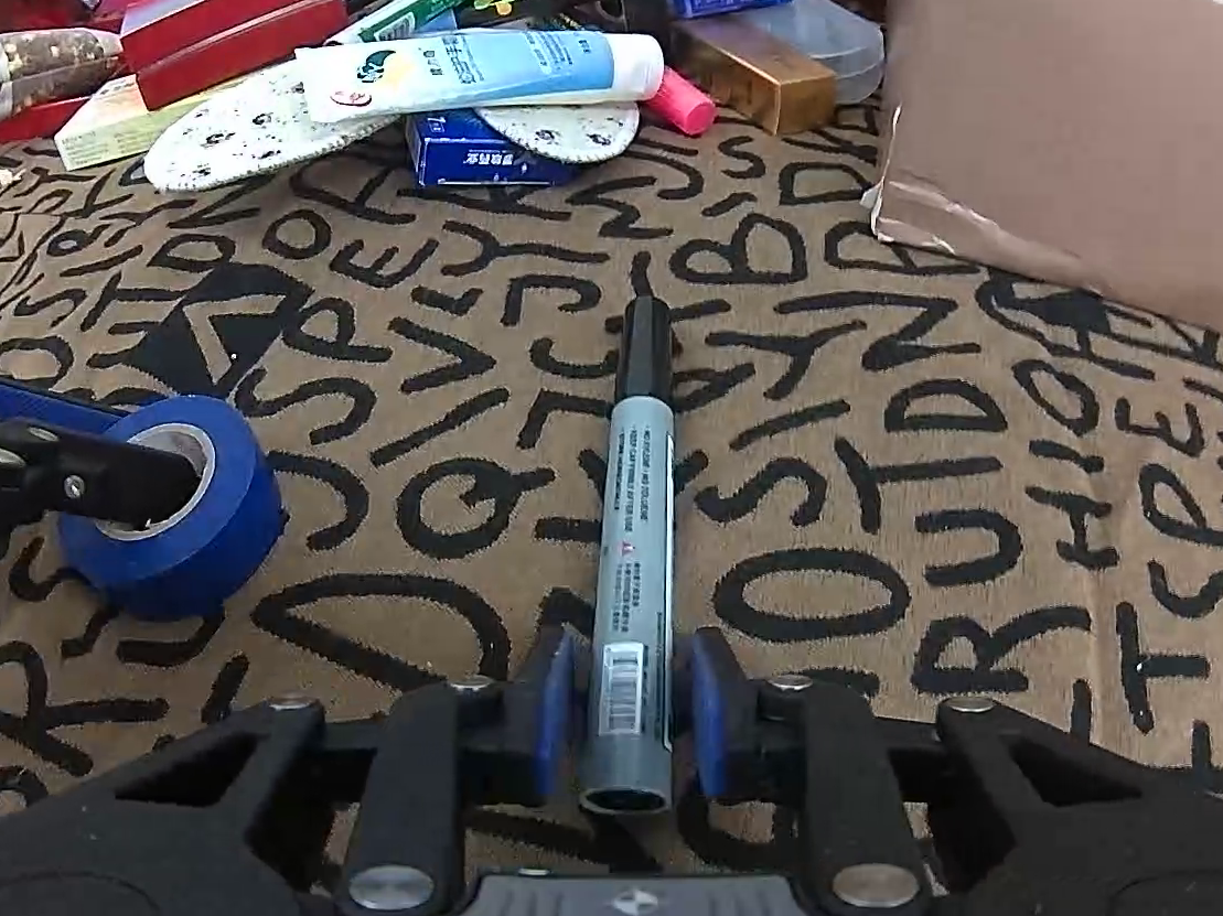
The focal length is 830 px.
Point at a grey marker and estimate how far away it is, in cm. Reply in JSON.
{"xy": [636, 552], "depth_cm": 17.0}
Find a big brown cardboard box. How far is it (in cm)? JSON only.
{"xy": [1166, 100], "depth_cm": 19.5}
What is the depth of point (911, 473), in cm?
20.5
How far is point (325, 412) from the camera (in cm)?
21.5
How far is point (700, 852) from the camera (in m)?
0.141
